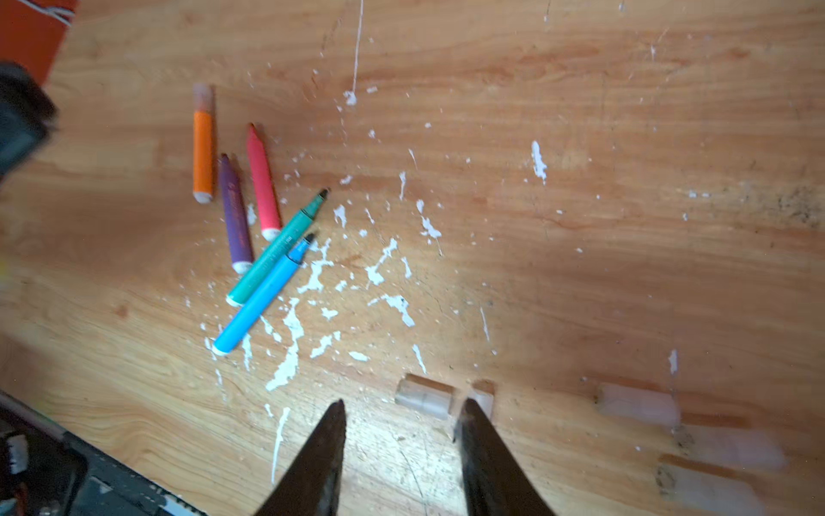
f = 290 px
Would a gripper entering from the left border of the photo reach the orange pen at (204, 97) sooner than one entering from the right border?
yes
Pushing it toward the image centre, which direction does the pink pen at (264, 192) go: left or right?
right
